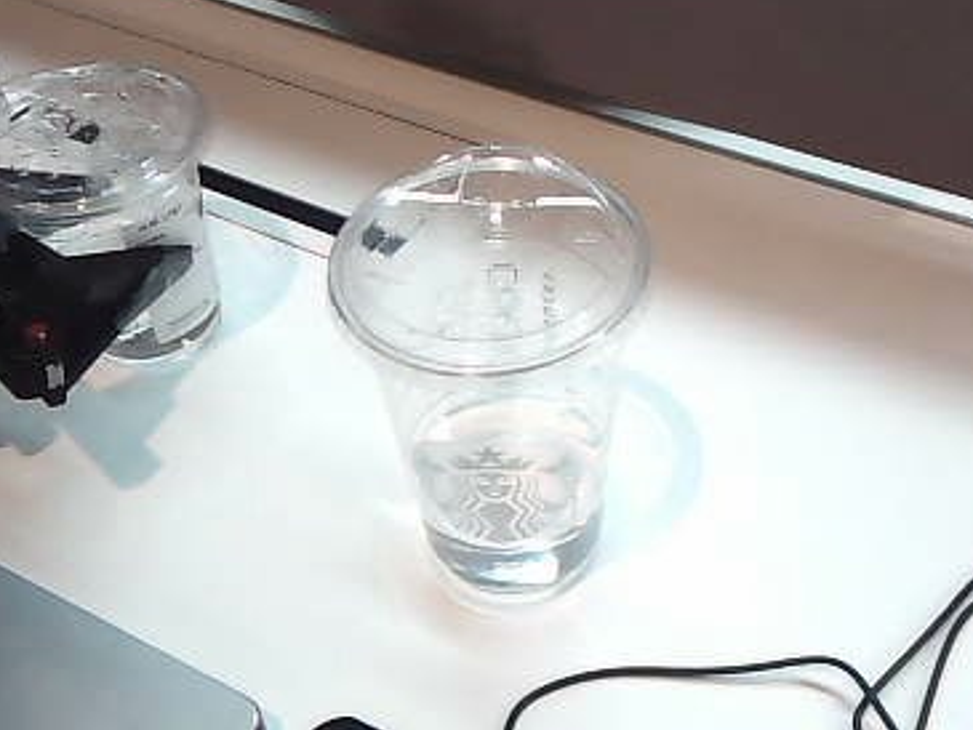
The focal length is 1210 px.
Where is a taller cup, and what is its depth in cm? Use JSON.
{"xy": [491, 273], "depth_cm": 35.1}
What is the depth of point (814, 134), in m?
0.56
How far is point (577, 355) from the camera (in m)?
0.34
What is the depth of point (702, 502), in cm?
47.1
